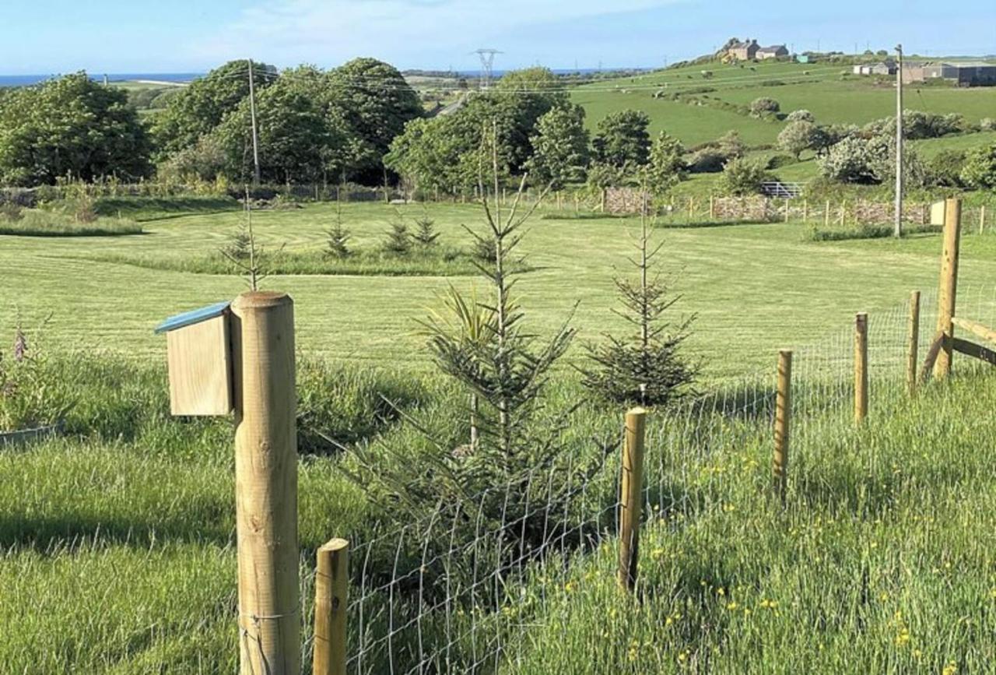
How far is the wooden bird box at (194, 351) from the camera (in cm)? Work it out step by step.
Opposite edges: (192, 310), (196, 416)
Physical size ≈ 23.7 cm
Size in pixels = √((196 − 192)² + (416 − 310)²) = 106 px
Focal length ≈ 1050 px
Distance = focal length × physical size ÷ size in pixels = 1050 × 23.7 ÷ 106 = 234.8 cm
